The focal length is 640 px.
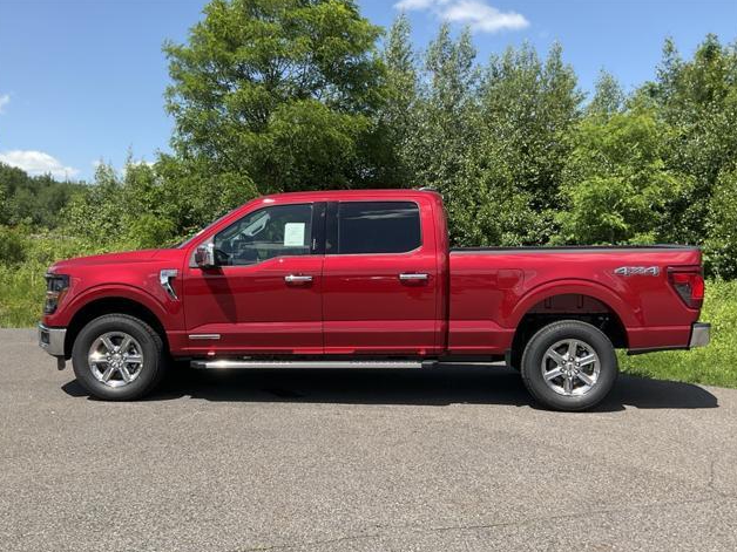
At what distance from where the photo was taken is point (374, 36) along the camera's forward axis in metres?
21.6

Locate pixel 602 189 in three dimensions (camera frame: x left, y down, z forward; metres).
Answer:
(-5.56, -2.06, 15.30)

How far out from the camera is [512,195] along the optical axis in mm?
20808

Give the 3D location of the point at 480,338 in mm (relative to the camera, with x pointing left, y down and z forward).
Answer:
(-1051, 584, 6044)

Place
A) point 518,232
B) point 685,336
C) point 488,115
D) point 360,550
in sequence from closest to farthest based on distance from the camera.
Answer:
point 360,550
point 685,336
point 518,232
point 488,115

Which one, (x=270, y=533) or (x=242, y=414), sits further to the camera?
(x=242, y=414)

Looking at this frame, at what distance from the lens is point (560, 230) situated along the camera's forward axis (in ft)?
62.9

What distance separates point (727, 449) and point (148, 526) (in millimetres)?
4257

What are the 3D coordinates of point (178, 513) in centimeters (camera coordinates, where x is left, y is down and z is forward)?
(109, 137, 371)

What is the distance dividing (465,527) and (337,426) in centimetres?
210

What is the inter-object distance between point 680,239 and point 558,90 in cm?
1913

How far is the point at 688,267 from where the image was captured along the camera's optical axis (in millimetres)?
5834

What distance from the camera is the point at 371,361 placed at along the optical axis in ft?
20.1

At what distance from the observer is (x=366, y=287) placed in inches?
237

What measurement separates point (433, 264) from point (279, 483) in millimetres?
2600

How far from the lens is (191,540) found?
3.39 m

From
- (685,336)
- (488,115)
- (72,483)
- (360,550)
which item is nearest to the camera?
(360,550)

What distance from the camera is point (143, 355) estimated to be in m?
6.24

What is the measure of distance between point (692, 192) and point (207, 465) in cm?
1753

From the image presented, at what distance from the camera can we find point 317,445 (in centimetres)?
496

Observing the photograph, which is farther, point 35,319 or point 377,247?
point 35,319

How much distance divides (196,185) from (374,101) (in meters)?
6.68

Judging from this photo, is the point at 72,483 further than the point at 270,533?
Yes
